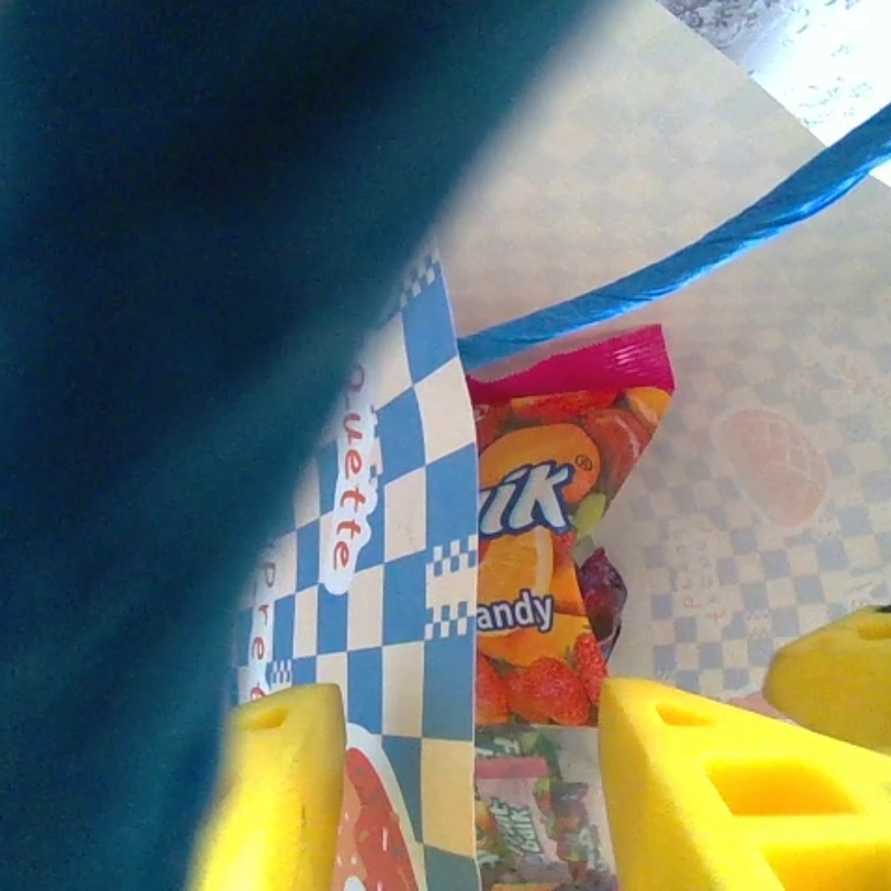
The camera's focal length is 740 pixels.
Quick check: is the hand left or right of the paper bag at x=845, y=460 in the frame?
left
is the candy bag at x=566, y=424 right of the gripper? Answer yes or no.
yes
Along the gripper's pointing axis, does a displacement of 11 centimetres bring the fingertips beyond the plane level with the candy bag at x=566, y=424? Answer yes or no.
no
